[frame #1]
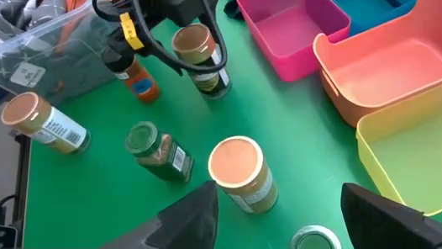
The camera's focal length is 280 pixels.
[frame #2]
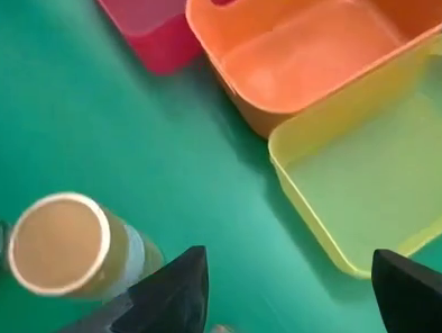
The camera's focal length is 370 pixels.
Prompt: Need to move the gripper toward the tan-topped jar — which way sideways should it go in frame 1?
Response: left

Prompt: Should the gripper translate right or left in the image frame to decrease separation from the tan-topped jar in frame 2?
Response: left

